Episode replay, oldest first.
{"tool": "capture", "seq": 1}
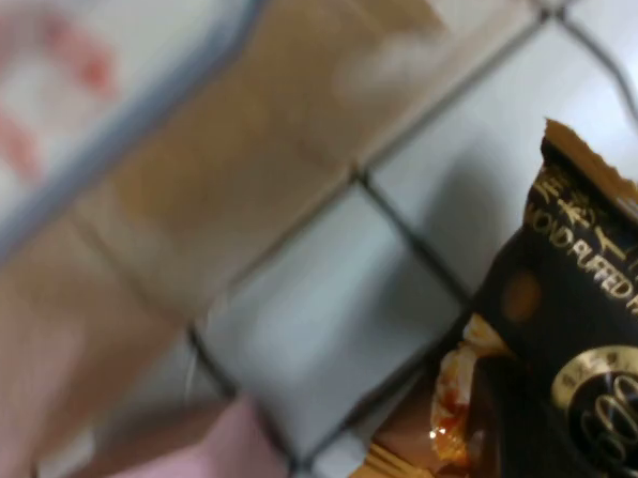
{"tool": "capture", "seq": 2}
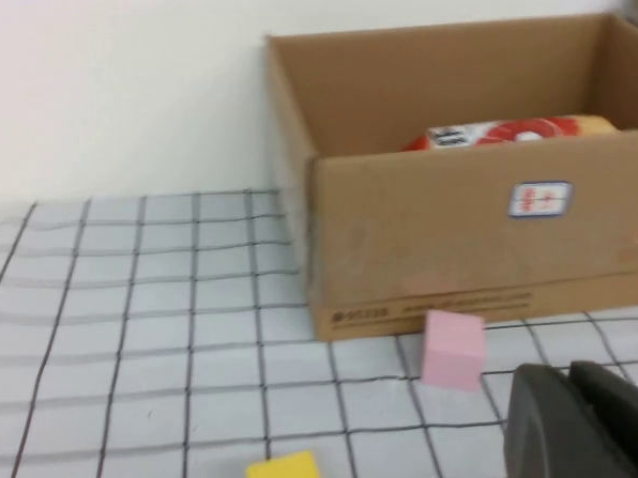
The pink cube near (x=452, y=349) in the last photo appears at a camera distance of 0.407 meters.
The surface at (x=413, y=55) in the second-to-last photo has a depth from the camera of 0.136 meters.
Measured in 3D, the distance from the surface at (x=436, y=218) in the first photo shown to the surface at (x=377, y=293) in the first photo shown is 0.020 meters.
